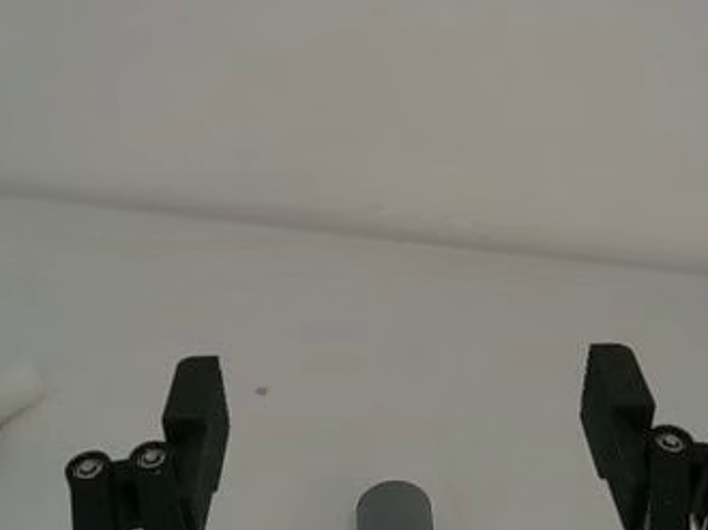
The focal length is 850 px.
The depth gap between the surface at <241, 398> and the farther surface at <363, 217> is 129 mm.
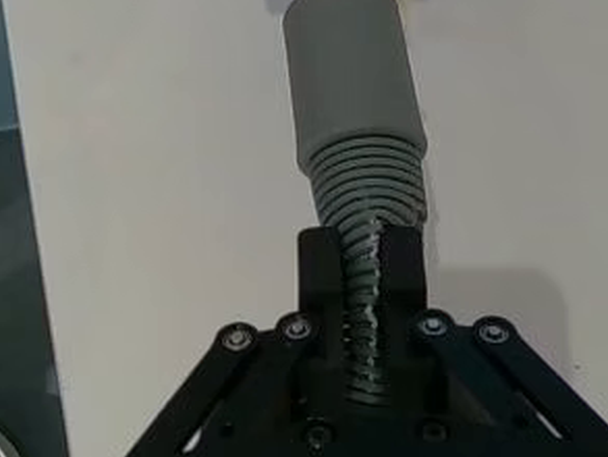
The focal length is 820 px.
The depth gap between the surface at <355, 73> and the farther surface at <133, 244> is 124 mm.
